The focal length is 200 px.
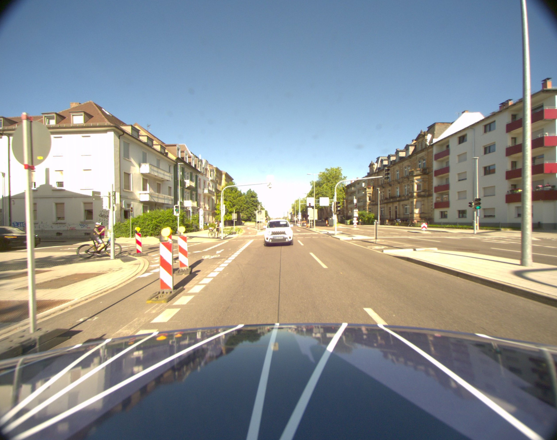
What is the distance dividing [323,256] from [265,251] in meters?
3.37

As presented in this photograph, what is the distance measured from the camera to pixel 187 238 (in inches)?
818

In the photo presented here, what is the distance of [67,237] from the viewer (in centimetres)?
2107

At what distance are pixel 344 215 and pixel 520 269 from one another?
244ft

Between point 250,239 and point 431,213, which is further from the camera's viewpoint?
point 431,213

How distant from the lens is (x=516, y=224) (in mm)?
23207

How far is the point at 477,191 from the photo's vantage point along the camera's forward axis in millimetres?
27468

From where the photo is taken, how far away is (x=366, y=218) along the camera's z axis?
56200 mm

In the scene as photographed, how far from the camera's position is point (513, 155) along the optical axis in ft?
75.7

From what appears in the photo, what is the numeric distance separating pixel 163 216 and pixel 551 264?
92.4 ft

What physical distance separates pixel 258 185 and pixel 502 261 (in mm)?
16969

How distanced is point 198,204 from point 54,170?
22.7 metres

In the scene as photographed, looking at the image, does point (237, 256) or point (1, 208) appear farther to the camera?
point (1, 208)

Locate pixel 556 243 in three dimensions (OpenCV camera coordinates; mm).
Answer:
(17211, 1481, 12564)

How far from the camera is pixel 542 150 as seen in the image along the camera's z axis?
2139cm

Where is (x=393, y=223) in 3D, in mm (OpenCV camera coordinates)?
(25213, 896, 44249)

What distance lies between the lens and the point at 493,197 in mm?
25521

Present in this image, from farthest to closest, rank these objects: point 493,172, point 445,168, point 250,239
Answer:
point 445,168, point 493,172, point 250,239

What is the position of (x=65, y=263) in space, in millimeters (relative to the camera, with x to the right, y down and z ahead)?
(-9599, 1952, 8958)

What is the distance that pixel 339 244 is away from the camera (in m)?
13.3

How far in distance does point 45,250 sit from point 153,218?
28.5ft

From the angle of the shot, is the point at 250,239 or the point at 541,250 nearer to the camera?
the point at 541,250

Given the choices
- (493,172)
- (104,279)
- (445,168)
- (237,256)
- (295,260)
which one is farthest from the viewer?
(445,168)
